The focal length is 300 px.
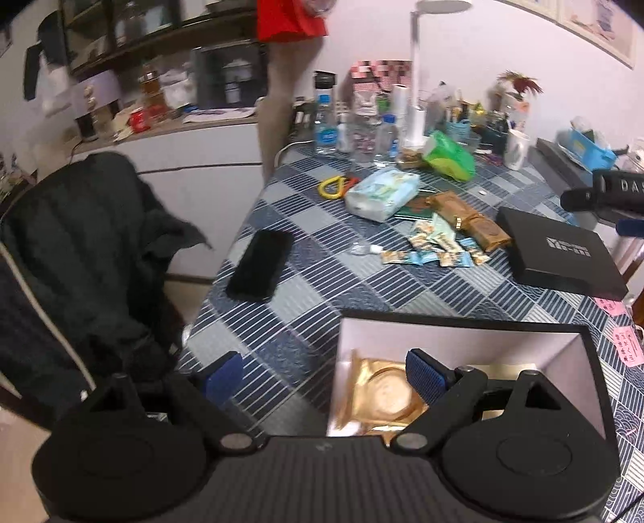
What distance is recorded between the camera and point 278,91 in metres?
0.859

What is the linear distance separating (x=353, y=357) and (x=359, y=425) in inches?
3.03

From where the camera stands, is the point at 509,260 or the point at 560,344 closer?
the point at 560,344

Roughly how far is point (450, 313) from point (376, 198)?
9.77 inches

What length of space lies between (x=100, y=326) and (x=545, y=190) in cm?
115.7

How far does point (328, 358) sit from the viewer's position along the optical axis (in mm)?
385

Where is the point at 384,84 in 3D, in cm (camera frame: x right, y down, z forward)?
(21.2, -68.6, 86.3)

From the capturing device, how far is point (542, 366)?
334mm

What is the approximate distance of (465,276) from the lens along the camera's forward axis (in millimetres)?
478

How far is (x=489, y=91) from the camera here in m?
0.877

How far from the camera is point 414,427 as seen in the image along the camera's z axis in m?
0.065

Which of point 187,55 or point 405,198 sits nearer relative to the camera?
point 405,198

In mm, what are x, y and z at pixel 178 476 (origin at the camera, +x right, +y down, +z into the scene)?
(-28, 38, 44)

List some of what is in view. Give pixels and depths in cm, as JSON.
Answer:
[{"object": "open white-lined box", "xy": [455, 336], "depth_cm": 29.9}, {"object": "tissue pack", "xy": [380, 193], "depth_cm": 53.7}, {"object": "black phone", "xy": [260, 266], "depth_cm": 48.5}, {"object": "dark jacket", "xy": [81, 266], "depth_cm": 35.0}, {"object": "black lid", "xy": [558, 258], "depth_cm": 45.7}, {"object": "gold packet", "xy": [382, 396], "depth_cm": 27.8}]

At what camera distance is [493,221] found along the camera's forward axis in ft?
1.942

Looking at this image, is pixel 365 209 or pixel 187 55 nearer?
pixel 365 209

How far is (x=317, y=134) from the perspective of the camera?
29.98 inches

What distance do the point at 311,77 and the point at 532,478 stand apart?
4.122ft
